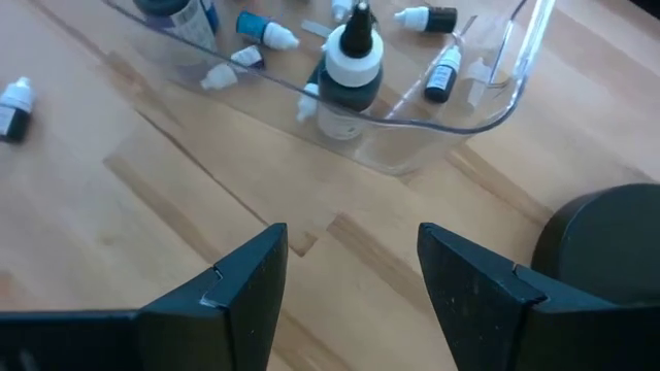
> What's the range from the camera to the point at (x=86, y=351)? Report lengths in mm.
About 34mm from the camera.
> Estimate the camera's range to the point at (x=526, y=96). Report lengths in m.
I'd say 0.272m.
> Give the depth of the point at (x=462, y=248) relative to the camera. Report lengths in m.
I'd say 0.085m.
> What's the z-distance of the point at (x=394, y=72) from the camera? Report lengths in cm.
27.0cm.
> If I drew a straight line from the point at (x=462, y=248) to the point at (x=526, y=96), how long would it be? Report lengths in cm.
~24.3cm
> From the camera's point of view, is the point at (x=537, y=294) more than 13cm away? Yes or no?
no
